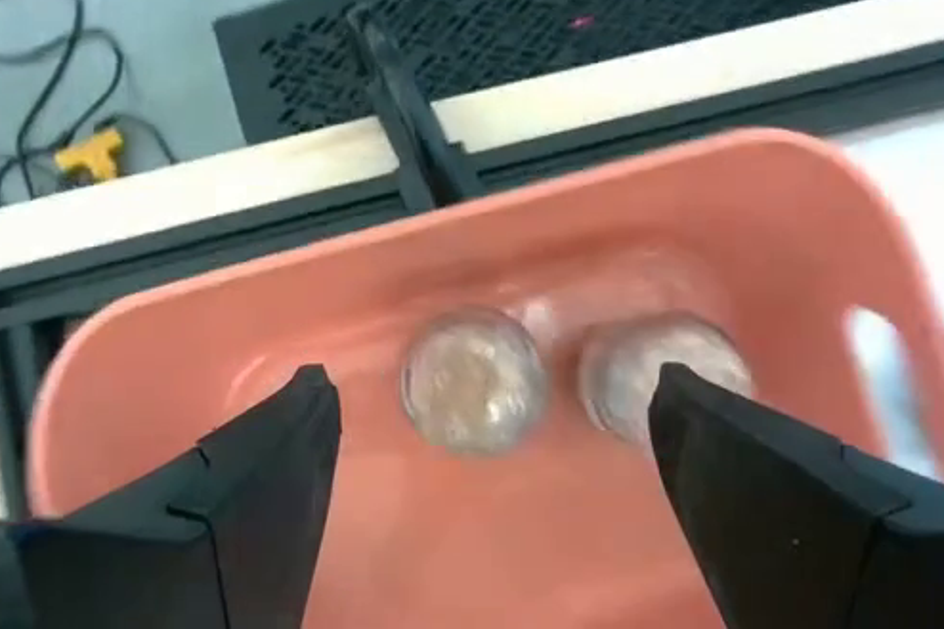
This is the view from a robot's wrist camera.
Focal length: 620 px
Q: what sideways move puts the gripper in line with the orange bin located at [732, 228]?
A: Right 2.9 in.
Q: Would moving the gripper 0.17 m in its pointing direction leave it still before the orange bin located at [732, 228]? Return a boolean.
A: False
